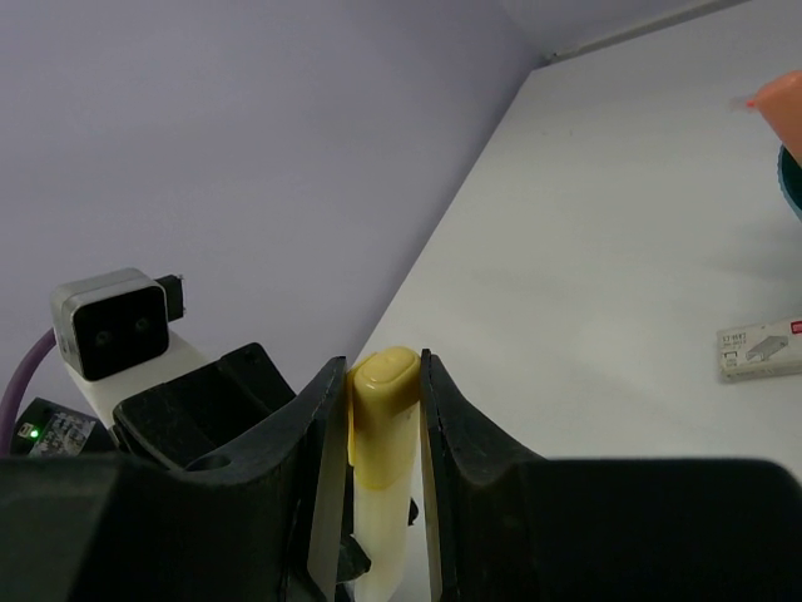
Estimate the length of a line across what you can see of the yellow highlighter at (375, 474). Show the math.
True span ~ 1.8 cm
Edges: (354, 474), (411, 474)
Span in pixels = 411 - 354 = 57 px
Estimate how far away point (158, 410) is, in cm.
21.4
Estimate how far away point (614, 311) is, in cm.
41.3
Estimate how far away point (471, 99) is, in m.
0.745
